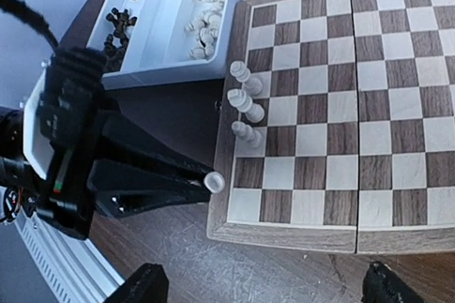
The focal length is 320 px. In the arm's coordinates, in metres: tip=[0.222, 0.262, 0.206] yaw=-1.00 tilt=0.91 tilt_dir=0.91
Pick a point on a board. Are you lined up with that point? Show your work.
Board: at (376, 157)
Going straight down, the gripper lands at: (348, 255)
Offset right in the image ≈ 0.035 m
Offset up in the image ≈ 0.082 m
Image right, in the arm's axes = (cos(yaw), sin(yaw)) = (cos(-1.00), sin(-1.00)) = (0.540, -0.841)
Image up, in the arm's axes = (-sin(yaw), cos(yaw)) = (0.841, 0.540)
Move = offset right × image right + offset up × image up = 0.035 × (0.540, -0.841) + 0.082 × (0.841, 0.540) = (0.088, 0.015) m
Goal = tip + move = (0.222, 0.262) + (0.088, 0.015) = (0.310, 0.277) m
Distance to move = √(0.088² + 0.015²) = 0.089 m
Lined up (within 0.02 m)? 0.089 ≥ 0.02, so no
